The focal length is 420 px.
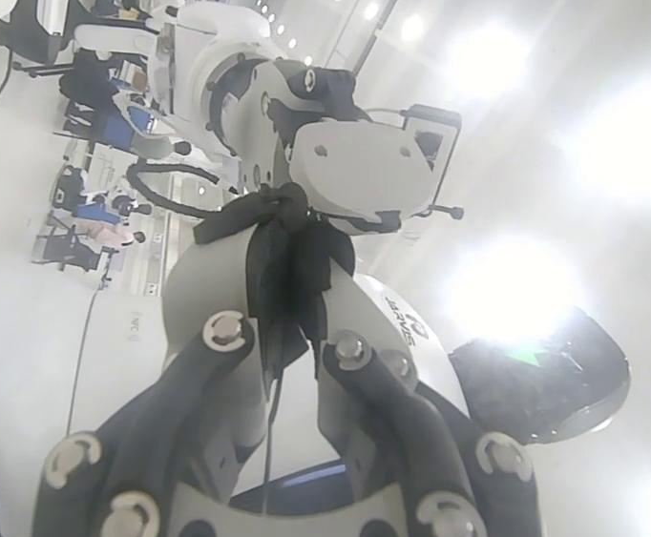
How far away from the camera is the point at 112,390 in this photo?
271 millimetres

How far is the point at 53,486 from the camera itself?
0.069m

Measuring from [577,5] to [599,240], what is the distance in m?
1.937

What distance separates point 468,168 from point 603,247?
1476 millimetres

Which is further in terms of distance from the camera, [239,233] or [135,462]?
[239,233]

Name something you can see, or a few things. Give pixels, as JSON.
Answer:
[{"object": "zip tie", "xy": [273, 399]}]

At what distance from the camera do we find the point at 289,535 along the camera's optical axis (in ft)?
0.218

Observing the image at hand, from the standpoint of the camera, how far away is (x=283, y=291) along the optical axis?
13.2 centimetres

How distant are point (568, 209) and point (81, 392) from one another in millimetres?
3323

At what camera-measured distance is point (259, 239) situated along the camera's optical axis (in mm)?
127

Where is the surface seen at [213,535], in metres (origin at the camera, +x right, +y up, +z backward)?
(-0.017, -0.040, -0.066)

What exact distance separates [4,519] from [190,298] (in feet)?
0.782

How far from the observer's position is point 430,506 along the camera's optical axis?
0.068m

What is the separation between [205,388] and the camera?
0.273 ft

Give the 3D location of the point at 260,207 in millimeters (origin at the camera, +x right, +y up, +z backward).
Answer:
(-22, 20, -136)

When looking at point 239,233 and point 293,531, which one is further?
point 239,233

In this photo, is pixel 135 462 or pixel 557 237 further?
pixel 557 237

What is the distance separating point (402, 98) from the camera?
5.060 meters
